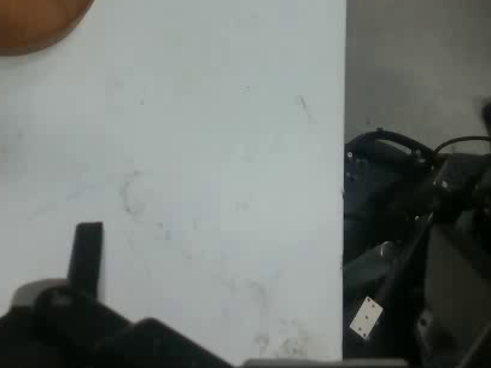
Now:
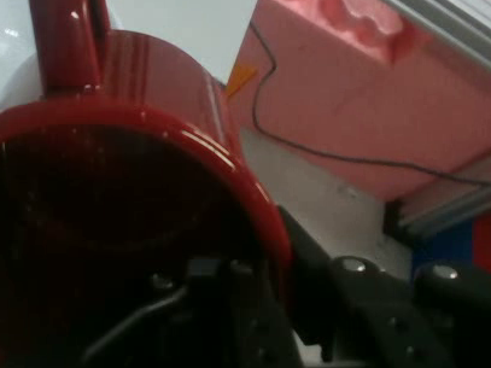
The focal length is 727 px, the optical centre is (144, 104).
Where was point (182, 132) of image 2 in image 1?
out of view
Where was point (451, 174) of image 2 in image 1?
out of view
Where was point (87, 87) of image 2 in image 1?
out of view
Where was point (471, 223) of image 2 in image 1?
out of view
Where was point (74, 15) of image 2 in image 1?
out of view
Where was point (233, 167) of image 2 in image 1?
moved
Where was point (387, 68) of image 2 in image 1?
out of view
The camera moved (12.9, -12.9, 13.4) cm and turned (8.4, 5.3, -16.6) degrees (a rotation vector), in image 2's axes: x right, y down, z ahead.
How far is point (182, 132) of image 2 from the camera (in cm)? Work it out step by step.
Match in image 1: out of view, so can't triangulate
Estimated depth ≈ 14.4 cm
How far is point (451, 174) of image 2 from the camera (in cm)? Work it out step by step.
Match in image 1: out of view, so can't triangulate
Estimated depth ≈ 131.6 cm
